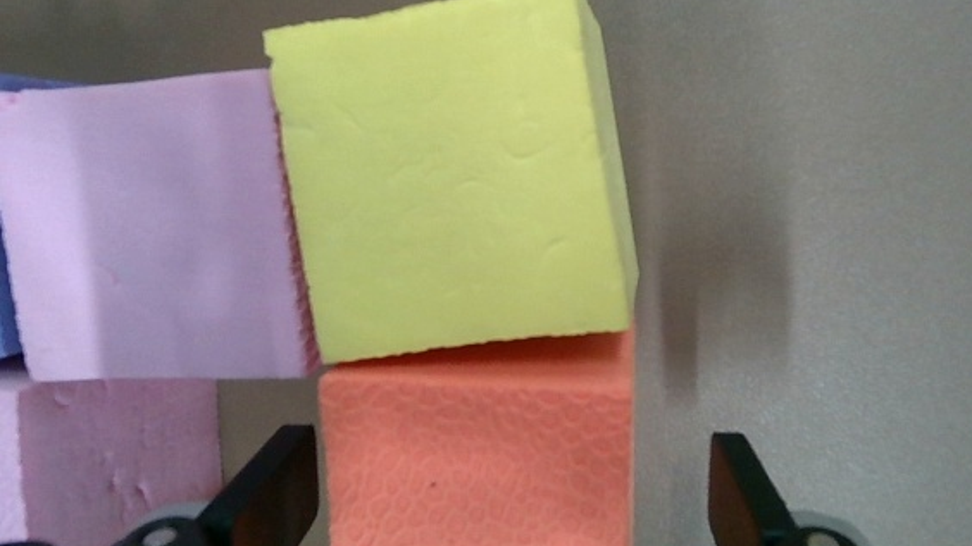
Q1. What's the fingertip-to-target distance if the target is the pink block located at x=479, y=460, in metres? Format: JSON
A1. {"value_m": 0.048}

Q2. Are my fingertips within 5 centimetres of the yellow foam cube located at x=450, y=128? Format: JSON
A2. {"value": false}

